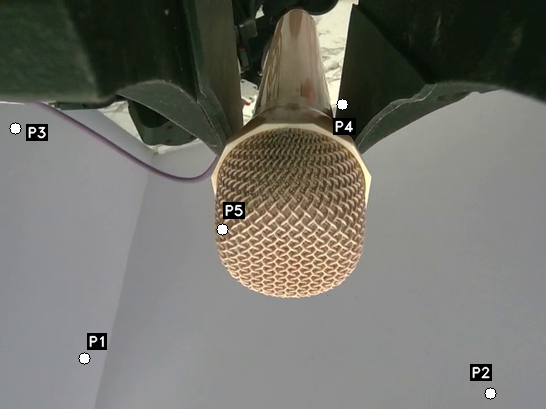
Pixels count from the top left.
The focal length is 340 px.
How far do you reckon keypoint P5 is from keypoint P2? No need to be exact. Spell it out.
Six hundred twenty-seven millimetres.

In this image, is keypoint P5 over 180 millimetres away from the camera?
No.

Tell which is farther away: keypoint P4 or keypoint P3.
Keypoint P3.

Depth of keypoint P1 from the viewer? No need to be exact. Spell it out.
Eight hundred fifty-five millimetres.

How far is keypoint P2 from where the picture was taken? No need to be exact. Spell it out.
Five hundred eighteen millimetres.

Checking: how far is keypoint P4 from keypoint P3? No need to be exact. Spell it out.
Nine hundred twenty-four millimetres.

